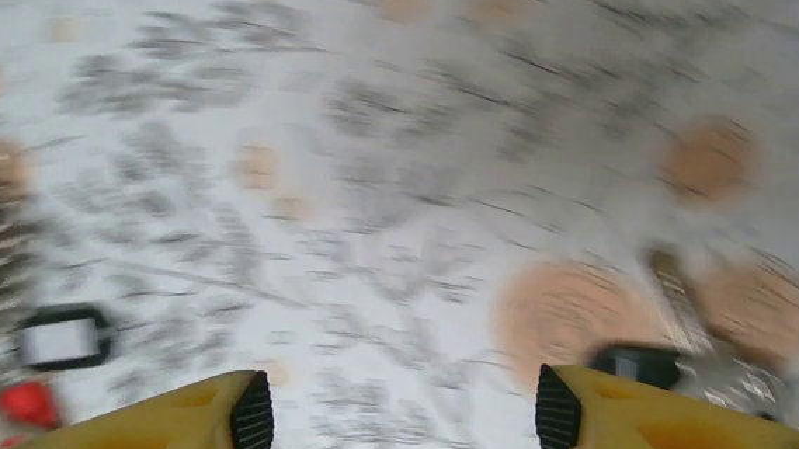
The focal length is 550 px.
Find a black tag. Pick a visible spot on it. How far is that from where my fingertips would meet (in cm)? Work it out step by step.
Where the fingertips would meet: at (404, 393), depth ≈ 9.3 cm
Black tag: at (68, 340), depth ≈ 20.9 cm
Ahead = object depth - fingertip depth = 20.9 - 9.3 = 11.6 cm
Right of the fingertips ≈ -12.8 cm
Down from the fingertips ≈ 2.4 cm
Total distance = sqrt(ahead^2 + right^2 + down^2) = sqrt(11.6^2 + (-12.8)^2 + 2.4^2) = 17.4 cm
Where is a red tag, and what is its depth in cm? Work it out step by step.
Position in the image: (27, 403)
Edge pixels: (28, 380), (28, 424)
Apparent span = 424 - 380 = 44 px
Real span ≈ 1.7 cm
Distance = focal length * real span / apparent span = 550 * 1.7 / 44 = 21.2 cm
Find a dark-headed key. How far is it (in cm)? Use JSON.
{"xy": [639, 366], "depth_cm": 13.9}
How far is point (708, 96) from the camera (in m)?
0.133
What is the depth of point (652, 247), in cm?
13.8
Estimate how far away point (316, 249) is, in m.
0.171
